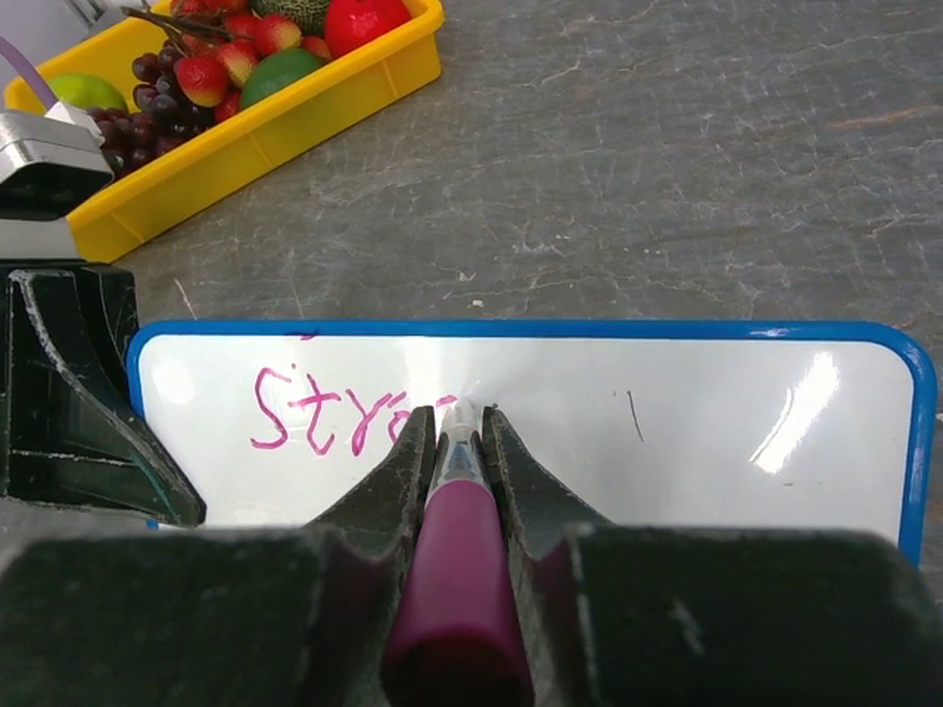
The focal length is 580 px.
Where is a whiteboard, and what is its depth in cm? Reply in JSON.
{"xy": [675, 423], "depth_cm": 19.3}
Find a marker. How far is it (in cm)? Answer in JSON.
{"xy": [453, 654], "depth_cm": 6.2}
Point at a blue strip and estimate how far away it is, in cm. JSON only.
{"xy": [693, 330], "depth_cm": 18.8}
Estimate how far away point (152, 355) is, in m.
0.243
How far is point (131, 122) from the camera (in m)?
0.482
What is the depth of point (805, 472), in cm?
18.4
